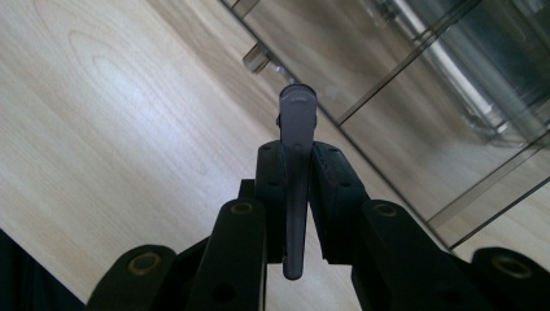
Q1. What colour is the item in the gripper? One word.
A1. Grey

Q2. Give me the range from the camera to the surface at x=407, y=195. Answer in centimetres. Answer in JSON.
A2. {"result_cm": 18.2}

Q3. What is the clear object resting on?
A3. a light wood-grain surface

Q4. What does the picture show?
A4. A black gripper holds a slim dark grey object above a light wood-grain surface, beside a clear plastic structure.

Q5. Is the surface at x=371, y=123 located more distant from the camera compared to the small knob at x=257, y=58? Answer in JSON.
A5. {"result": true}

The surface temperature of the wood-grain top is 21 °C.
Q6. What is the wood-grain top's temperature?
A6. The wood-grain top's temperature is 21 °C.

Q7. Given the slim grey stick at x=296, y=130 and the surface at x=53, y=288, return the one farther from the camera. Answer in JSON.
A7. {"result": "surface at x=53, y=288"}

